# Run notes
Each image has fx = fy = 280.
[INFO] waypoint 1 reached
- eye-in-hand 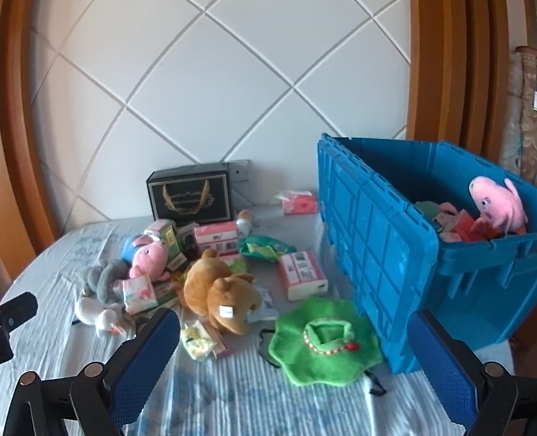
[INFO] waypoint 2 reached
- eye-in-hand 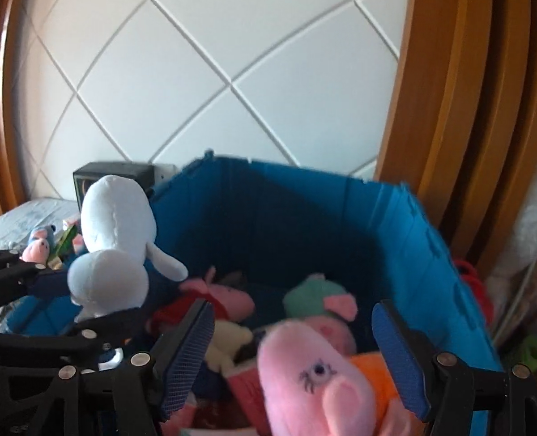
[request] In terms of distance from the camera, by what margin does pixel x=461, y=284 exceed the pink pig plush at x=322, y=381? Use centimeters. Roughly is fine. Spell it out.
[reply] eight centimetres
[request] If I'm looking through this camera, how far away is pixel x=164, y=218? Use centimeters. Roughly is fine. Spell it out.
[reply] thirty-seven centimetres
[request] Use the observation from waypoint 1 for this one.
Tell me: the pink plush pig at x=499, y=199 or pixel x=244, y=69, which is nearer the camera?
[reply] the pink plush pig at x=499, y=199
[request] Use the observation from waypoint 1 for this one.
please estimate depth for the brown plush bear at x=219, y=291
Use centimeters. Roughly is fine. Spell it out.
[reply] forty-six centimetres
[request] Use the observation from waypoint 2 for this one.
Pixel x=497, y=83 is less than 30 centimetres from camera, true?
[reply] no
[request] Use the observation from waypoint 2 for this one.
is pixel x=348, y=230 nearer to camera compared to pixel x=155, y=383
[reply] no
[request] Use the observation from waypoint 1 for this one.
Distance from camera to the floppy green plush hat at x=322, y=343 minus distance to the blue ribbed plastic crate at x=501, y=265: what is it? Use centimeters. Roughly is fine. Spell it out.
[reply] twenty centimetres
